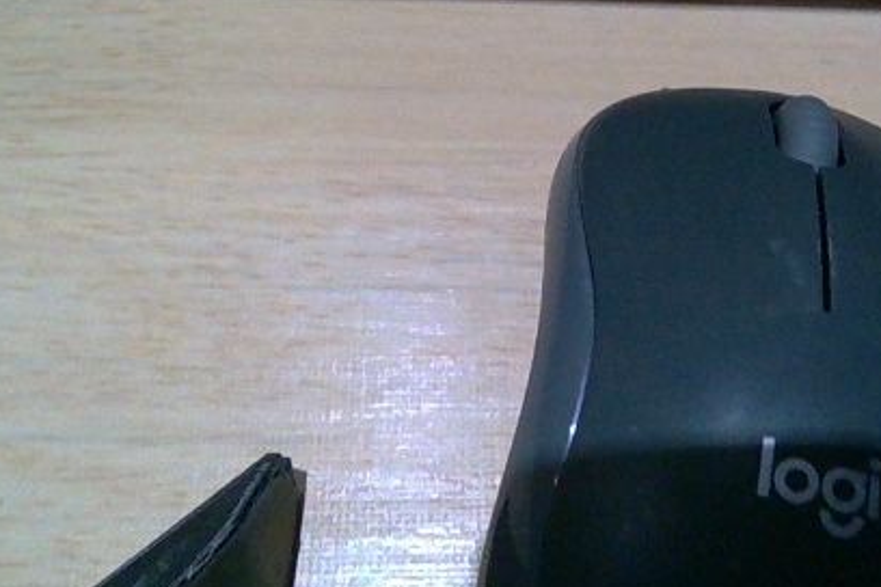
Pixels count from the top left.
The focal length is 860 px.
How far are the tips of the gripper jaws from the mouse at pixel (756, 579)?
~2.3 centimeters

